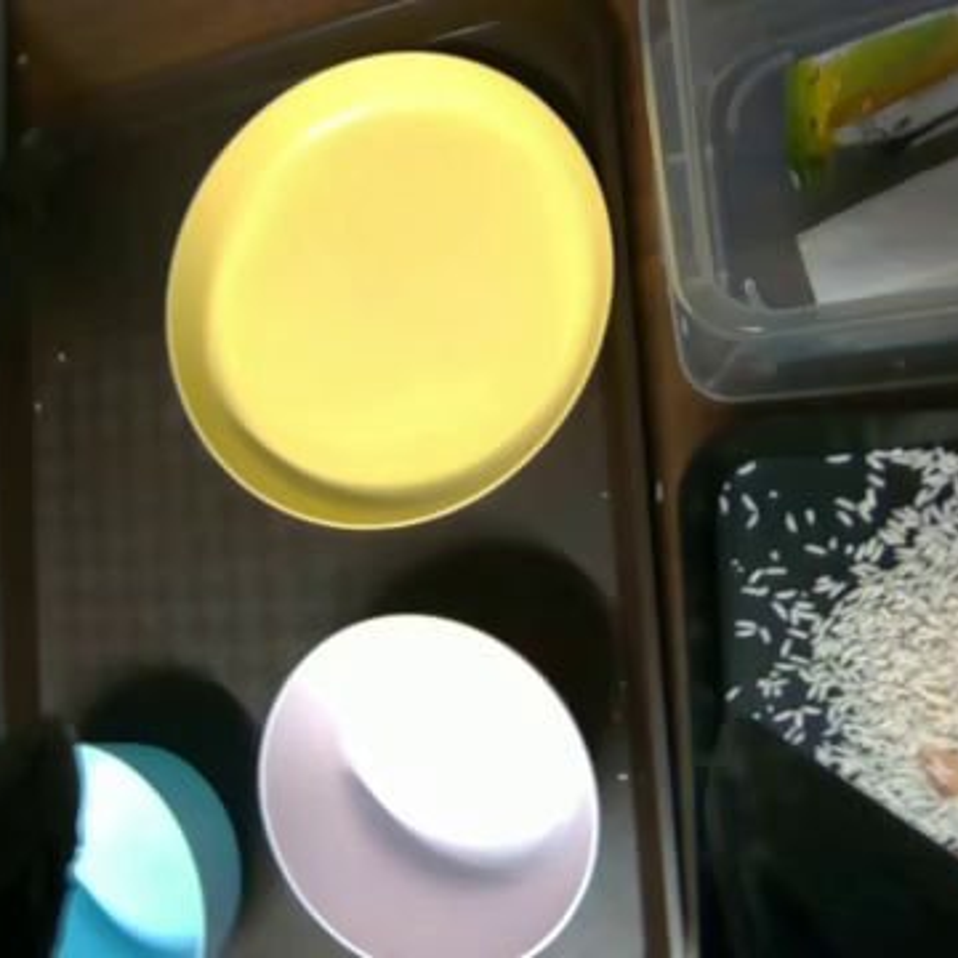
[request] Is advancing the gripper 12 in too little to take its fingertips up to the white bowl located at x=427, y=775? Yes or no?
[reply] No
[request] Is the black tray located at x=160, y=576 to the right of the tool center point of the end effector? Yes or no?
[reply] No
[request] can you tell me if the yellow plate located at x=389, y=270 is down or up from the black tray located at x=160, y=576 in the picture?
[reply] Up
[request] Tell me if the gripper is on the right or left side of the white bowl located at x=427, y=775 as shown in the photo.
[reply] Left
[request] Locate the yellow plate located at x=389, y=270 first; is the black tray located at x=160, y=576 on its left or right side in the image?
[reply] Left
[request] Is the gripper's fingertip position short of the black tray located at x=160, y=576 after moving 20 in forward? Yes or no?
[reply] No
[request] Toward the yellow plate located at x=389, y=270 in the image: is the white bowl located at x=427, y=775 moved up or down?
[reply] Up
